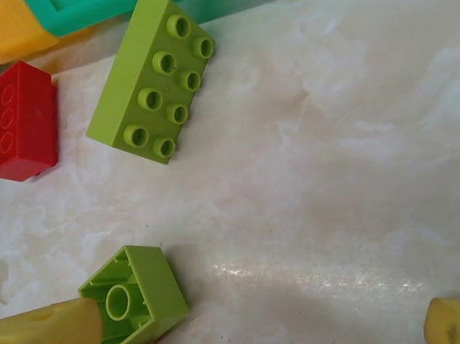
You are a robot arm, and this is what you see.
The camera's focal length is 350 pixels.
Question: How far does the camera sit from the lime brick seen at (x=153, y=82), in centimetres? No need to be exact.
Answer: 14 cm

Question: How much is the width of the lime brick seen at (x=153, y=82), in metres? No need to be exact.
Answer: 0.04 m

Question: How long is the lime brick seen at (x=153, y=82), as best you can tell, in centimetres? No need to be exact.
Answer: 6 cm

